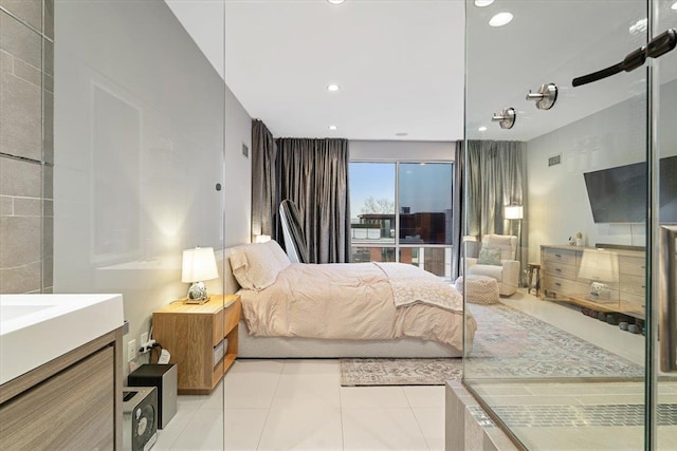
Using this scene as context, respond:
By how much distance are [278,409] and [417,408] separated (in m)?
0.90

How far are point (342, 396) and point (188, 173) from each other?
180 centimetres

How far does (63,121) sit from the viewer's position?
125 cm

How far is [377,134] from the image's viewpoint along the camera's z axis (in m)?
5.10

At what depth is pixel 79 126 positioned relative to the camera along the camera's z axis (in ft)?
4.30

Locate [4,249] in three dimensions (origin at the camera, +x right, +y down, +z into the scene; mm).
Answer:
(-1092, 80, 1031)

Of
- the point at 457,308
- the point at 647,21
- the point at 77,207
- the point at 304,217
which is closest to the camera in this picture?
the point at 647,21

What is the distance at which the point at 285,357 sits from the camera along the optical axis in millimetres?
2736

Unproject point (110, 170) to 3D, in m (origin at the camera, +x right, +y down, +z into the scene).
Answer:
(-1.06, -0.26, 1.46)

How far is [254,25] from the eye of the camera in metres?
2.24

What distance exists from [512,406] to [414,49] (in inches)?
98.6

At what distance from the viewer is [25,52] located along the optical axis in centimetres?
110

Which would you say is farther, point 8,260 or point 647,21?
point 8,260

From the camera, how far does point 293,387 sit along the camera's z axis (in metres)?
2.30

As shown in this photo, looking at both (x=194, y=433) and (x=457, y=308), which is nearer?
(x=194, y=433)

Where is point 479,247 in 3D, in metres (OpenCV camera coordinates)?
(0.64, 0.10, 1.43)

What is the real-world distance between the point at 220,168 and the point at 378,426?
1933 millimetres

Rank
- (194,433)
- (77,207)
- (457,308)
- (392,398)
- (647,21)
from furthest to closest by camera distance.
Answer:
(457,308) > (392,398) > (194,433) > (77,207) > (647,21)

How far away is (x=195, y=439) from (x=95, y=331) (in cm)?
137

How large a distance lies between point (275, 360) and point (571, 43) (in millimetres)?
2777

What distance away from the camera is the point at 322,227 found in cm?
536

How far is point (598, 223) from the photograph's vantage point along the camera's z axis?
3.02 ft

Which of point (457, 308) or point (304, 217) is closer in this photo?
point (457, 308)
